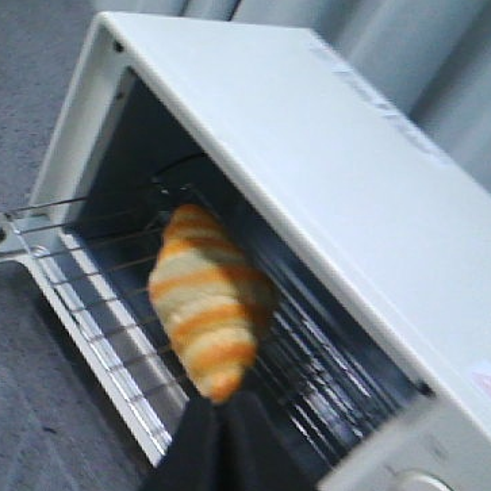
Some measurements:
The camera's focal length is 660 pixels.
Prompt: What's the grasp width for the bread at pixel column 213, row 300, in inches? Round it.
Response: 4 in.

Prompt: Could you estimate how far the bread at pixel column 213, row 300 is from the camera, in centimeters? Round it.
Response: 39 cm.

